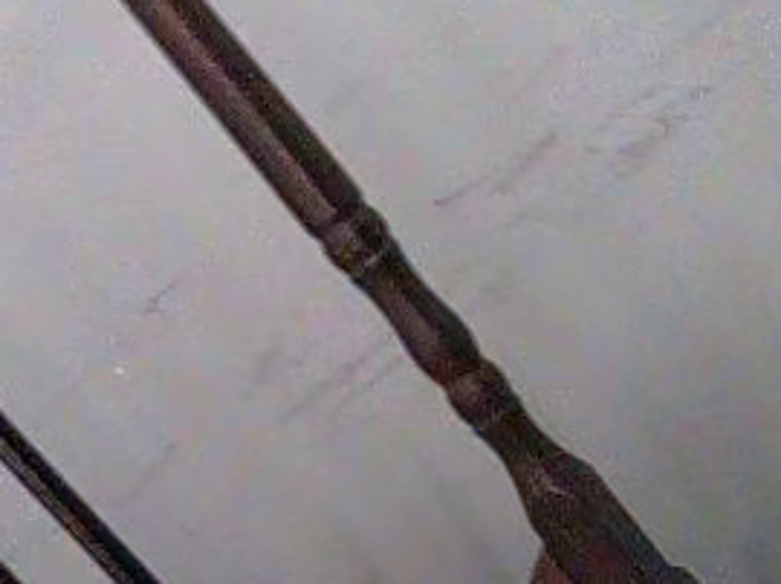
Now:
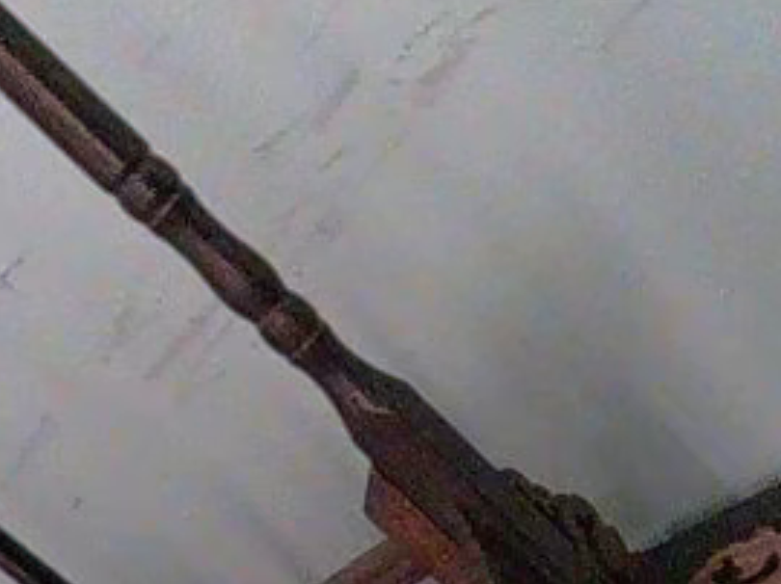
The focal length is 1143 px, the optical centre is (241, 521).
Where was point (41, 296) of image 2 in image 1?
[189, 323]
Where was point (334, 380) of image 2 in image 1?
[518, 456]
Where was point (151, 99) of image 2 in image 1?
[336, 140]
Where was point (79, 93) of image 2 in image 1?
[300, 132]
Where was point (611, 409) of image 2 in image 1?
[770, 510]
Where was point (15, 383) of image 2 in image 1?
[148, 406]
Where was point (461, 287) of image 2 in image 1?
[629, 367]
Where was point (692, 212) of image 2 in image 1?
out of view
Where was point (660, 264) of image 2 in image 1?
out of view
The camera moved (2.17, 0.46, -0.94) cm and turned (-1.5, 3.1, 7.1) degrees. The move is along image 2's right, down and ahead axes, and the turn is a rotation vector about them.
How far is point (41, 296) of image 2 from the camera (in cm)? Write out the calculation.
In image 1: (189, 323)
Lens distortion: small
Corrected for the turn = (189, 323) rotated by (1.5, -3.1, -7.1) degrees = (100, 303)
Disparity in x = 100 − 41 = 59 px
Pixels from centre = 100 − 241 = -141 px
Depth = (focal length × move right − pixels from centre × move ahead) / disparity = (1143 × 2.17 − (-141) × (-0.94)) / 59 = (2480.31 − 132.54) / 59 = 2347.77 / 59 = 39.8 cm
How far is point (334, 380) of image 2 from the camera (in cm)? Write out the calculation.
In image 1: (518, 456)
Lens distortion: small
Corrected for the turn = (518, 456) rotated by (1.5, -3.1, -7.1) degrees = (442, 397)
Disparity in x = 442 − 334 = 108 px
Pixels from centre = 442 − 241 = 201 px
Depth = (focal length × move right − pixels from centre × move ahead) / disparity = (1143 × 2.17 − 201 × (-0.94)) / 108 = (2480.31 − (-188.94)) / 108 = 2669.25 / 108 = 24.7 cm
